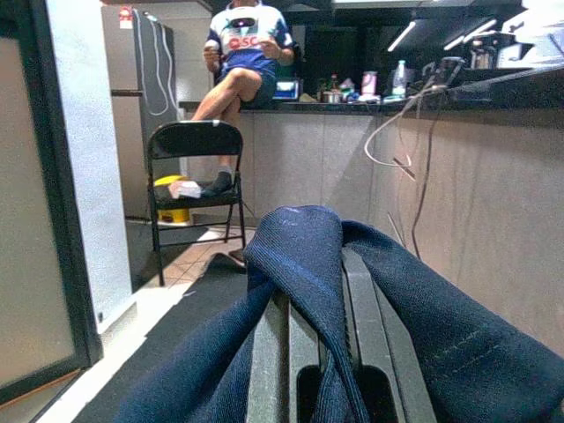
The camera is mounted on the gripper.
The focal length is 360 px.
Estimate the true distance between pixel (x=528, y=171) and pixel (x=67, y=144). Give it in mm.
Around 1037mm, point to point.
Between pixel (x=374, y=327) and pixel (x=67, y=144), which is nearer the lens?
Pixel (x=374, y=327) is closer to the camera.
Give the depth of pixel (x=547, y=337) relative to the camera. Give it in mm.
Approximately 410mm.
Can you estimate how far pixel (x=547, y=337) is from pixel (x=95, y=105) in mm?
The distance is about 1170mm.
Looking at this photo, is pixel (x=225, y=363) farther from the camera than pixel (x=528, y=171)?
No.
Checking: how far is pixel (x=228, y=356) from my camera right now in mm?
91mm, roughly.
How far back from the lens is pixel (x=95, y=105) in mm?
About 1065mm from the camera.
